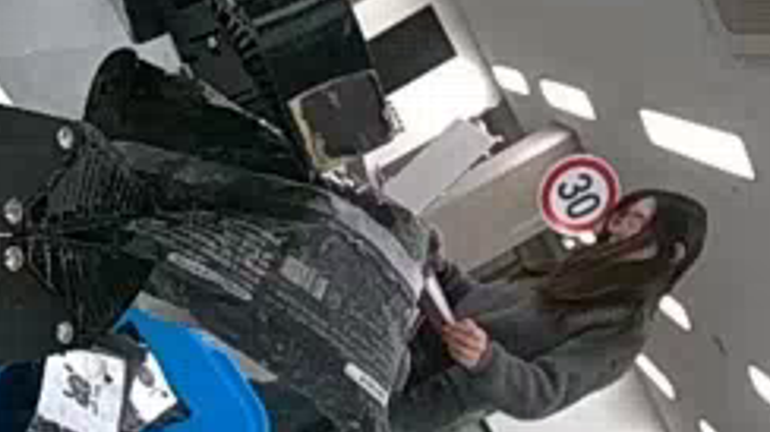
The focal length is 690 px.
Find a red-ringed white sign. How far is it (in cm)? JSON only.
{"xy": [579, 190], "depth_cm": 381.3}
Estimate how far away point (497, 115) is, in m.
7.891
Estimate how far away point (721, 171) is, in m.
4.188
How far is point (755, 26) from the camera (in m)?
3.161
